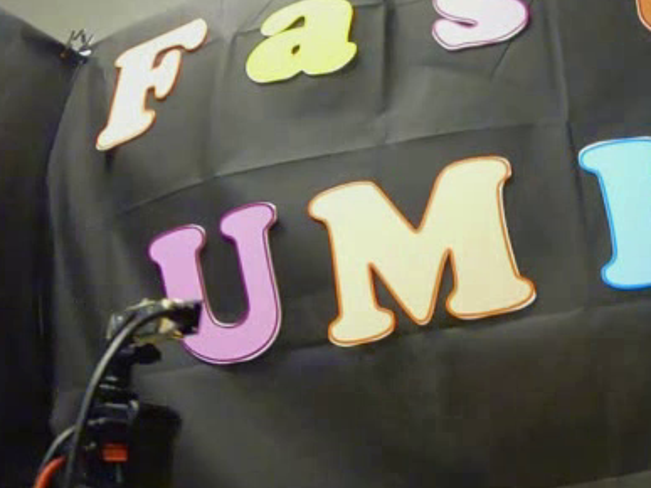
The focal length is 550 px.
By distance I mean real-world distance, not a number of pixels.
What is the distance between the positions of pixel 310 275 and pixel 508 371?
0.399 metres

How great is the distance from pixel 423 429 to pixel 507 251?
36.9 cm

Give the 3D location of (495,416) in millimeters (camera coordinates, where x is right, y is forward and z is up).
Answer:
(279, 848, -324)

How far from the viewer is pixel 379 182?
99.3 cm

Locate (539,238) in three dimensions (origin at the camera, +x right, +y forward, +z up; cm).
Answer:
(35.0, 87.4, 1.6)

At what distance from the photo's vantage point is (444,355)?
2.921ft

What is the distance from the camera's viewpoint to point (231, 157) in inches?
43.68

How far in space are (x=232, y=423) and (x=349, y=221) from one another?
458mm

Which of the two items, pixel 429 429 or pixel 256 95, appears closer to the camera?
pixel 429 429

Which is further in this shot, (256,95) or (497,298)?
(256,95)

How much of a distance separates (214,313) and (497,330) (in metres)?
0.534

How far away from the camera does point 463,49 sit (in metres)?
1.024

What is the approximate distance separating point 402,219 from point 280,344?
32.3 cm

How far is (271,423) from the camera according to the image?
976mm

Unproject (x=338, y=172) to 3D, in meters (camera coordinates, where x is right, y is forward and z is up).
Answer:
(0.017, 1.026, 0.146)

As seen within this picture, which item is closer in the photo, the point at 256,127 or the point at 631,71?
the point at 631,71

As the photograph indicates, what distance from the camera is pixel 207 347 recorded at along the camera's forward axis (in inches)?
41.14

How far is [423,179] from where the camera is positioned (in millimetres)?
967

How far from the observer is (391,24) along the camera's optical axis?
1095mm

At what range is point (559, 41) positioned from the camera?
38.02 inches

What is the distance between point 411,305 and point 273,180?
38.9 centimetres
